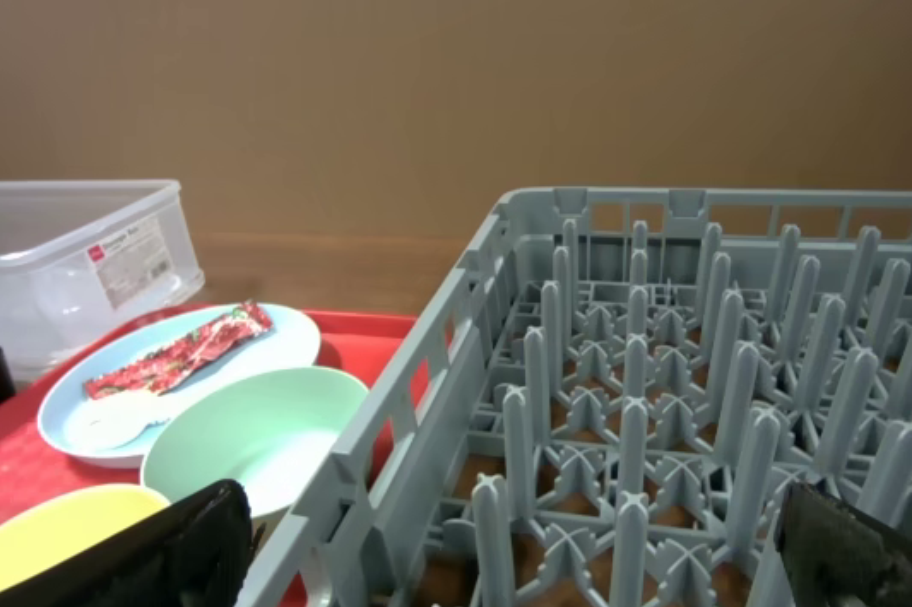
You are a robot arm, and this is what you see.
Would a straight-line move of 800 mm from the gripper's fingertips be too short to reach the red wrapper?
No

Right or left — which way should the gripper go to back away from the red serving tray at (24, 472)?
right

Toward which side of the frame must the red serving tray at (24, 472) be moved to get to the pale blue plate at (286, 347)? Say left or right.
right

